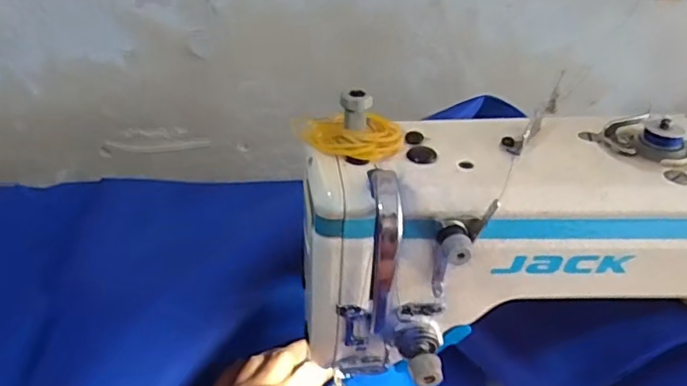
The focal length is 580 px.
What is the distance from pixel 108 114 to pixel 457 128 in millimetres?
569

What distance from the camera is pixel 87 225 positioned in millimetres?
549

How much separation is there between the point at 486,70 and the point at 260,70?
30.1 centimetres

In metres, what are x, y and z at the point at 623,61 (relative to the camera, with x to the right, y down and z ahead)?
(0.376, -0.177, 0.772)

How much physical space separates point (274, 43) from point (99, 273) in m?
0.385

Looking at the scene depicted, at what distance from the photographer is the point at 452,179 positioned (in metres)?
0.299

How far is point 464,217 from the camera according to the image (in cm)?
29.4

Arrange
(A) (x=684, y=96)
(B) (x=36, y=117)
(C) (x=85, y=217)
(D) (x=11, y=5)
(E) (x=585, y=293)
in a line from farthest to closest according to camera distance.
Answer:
(A) (x=684, y=96)
(B) (x=36, y=117)
(D) (x=11, y=5)
(C) (x=85, y=217)
(E) (x=585, y=293)

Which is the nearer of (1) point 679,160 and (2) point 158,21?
(1) point 679,160

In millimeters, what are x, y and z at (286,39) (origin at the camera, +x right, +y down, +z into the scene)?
(-73, -198, 742)

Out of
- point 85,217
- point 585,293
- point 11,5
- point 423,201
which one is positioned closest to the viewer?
point 423,201

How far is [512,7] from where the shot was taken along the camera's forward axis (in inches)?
29.03

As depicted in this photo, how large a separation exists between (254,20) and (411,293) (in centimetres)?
50.2

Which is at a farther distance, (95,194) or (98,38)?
(98,38)

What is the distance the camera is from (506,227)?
30.0 centimetres

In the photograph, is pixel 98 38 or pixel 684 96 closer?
pixel 98 38

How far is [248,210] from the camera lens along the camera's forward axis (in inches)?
21.27

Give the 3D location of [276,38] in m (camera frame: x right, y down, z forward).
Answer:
(-0.086, -0.199, 0.738)

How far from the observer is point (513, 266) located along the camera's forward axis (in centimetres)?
31.6

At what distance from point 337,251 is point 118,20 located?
53.4 centimetres

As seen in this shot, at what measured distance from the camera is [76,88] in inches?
28.98

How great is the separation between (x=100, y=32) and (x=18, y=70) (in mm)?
115

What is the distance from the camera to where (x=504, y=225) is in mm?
300
